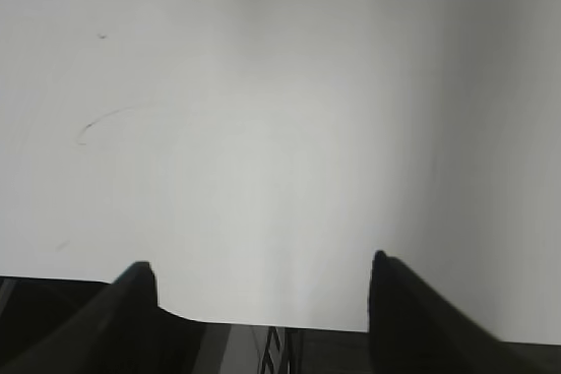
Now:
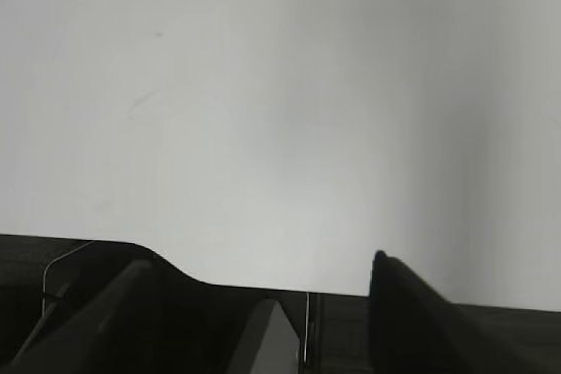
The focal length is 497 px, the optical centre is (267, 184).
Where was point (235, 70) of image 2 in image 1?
[211, 89]
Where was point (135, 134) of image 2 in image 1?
[94, 165]
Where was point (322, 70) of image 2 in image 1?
[324, 89]
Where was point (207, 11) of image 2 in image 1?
[168, 10]
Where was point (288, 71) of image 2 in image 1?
[279, 90]
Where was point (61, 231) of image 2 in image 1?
[24, 268]
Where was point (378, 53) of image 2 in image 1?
[397, 68]
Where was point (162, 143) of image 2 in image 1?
[128, 176]
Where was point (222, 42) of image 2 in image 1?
[191, 52]
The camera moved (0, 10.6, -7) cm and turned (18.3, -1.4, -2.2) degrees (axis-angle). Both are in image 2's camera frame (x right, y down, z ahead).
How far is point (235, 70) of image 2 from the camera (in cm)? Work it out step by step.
Same point in image 1: (211, 89)
Lens distortion: small
Corrected for the turn = (211, 89) rotated by (-18.3, 1.4, 2.2) degrees = (224, 247)
Shift in y = 247 − 70 = 177 px
Pixels from centre = 247 − 184 = 63 px
Depth = (focal length × move down − pixels from centre × move ahead) / shift = (497 × 10.6 − 63 × (-7)) / 177 = (5268.2 − (-441)) / 177 = 5709.2 / 177 = 32.3 cm
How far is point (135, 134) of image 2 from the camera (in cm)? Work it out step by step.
Same point in image 1: (94, 165)
Lens distortion: small
Corrected for the turn = (94, 165) rotated by (-18.3, 1.4, 2.2) degrees = (99, 320)
Shift in y = 320 − 134 = 186 px
Pixels from centre = 320 − 184 = 136 px
Depth = (focal length × move down − pixels from centre × move ahead) / shift = (497 × 10.6 − 136 × (-7)) / 186 = (5268.2 − (-952)) / 186 = 6220.2 / 186 = 33.4 cm
